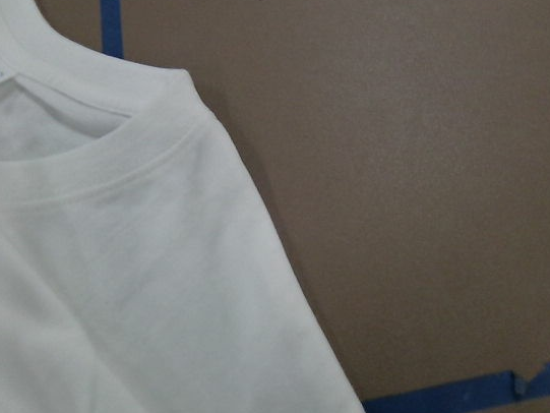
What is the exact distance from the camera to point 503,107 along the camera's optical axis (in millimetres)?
192

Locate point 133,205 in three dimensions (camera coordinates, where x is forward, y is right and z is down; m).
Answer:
(0.190, -0.057, 0.000)

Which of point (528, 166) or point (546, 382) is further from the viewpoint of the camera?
point (528, 166)

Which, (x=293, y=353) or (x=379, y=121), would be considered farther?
(x=379, y=121)

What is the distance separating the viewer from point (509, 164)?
18.3cm

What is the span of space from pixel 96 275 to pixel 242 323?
61 mm

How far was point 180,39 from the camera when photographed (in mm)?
223

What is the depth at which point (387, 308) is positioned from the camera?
0.17 m

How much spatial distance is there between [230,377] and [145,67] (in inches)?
5.53

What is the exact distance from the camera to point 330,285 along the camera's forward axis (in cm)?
17.4

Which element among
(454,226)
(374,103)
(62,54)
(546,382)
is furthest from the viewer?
(62,54)

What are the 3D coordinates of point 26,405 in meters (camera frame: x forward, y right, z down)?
(0.166, -0.086, 0.069)

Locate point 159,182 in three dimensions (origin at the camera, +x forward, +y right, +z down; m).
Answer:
(0.192, -0.047, -0.010)

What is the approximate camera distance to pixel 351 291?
0.567 ft

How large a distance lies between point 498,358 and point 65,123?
0.20 m

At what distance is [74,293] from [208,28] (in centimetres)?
13.3

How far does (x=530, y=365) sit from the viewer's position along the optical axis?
0.515 ft

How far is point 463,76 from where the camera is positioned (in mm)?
199

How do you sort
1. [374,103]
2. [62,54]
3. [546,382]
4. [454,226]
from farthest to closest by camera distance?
[62,54] → [374,103] → [454,226] → [546,382]

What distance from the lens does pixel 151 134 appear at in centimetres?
19.7

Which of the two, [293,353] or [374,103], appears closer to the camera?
[293,353]

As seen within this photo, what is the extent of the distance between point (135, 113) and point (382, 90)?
10.7 centimetres
